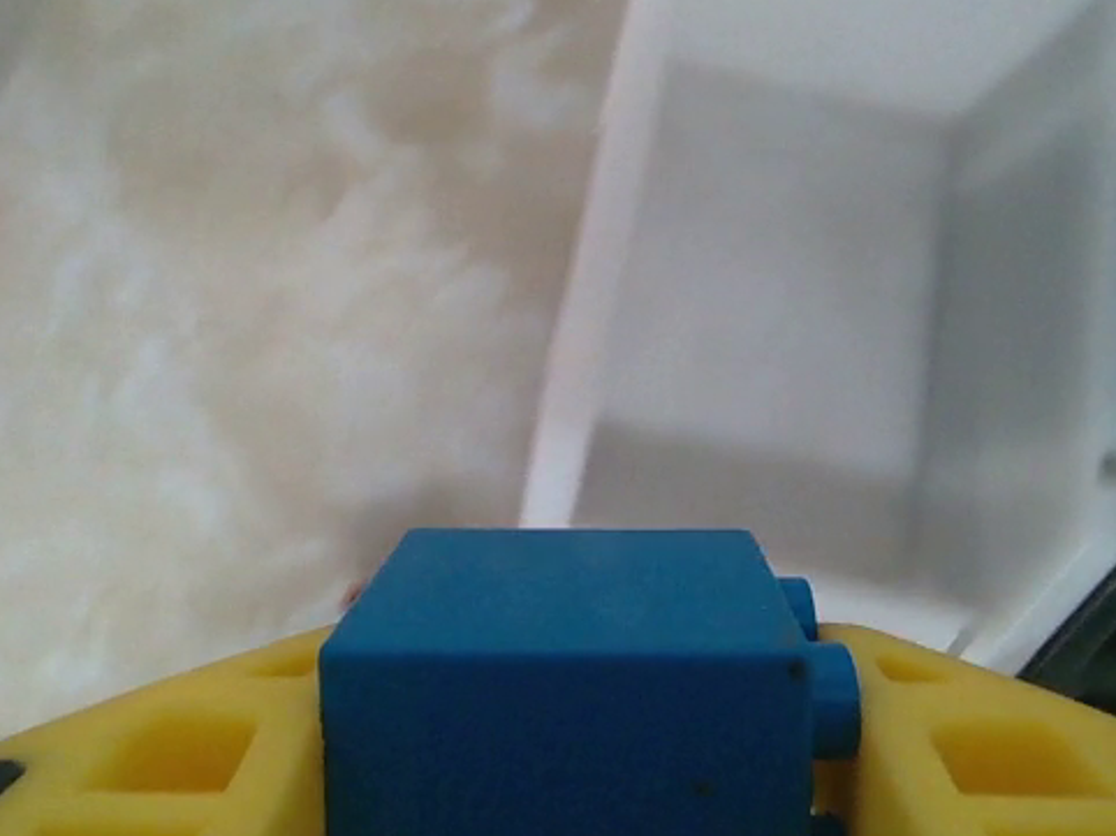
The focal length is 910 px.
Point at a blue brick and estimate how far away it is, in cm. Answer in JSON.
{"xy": [573, 709], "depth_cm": 7.0}
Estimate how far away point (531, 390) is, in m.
0.257
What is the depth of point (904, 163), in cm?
28.1
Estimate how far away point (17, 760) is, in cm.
6.4
